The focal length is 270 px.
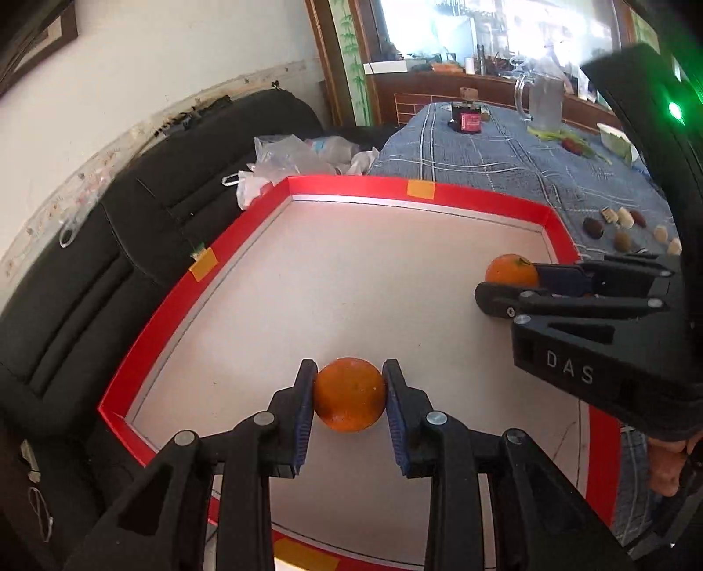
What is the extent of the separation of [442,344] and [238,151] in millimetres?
1043

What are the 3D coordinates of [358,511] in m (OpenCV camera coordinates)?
(0.004, 0.091, 0.088)

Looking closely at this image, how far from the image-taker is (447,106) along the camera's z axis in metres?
0.515

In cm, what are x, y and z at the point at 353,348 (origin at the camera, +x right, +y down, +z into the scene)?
(0.2, 2.8, 14.4)

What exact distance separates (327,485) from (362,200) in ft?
0.754

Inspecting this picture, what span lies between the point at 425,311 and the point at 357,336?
43mm

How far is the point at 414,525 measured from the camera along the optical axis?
0.081 metres

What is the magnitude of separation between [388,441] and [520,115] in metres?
0.624

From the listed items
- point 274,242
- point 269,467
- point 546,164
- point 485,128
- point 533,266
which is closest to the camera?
point 269,467

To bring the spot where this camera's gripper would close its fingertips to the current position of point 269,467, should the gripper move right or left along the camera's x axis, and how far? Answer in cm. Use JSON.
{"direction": "left", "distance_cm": 2.2}

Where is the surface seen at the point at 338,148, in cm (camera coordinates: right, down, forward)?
(-3.6, -55.2, 90.1)

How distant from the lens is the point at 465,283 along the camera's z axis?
0.168 metres

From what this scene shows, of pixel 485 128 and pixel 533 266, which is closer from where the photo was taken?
pixel 533 266

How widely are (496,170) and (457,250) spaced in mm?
197

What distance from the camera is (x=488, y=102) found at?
0.769 m

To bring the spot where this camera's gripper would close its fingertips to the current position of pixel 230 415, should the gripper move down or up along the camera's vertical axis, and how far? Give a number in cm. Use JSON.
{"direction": "down", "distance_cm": 2.7}

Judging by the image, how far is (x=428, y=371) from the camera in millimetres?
130

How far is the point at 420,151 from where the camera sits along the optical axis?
33.6 cm

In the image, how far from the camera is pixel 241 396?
13.0 cm

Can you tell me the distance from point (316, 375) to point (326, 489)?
0.053 metres

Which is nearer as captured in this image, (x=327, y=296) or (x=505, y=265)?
(x=505, y=265)

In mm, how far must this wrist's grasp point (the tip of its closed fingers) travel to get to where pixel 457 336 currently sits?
63

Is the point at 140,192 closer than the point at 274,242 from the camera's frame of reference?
No

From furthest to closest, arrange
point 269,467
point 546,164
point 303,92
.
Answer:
point 303,92 > point 546,164 > point 269,467

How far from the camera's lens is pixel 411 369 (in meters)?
0.133

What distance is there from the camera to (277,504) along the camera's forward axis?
9.2cm

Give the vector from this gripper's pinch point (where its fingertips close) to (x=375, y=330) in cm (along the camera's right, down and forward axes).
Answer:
(1.5, -1.6, 2.0)
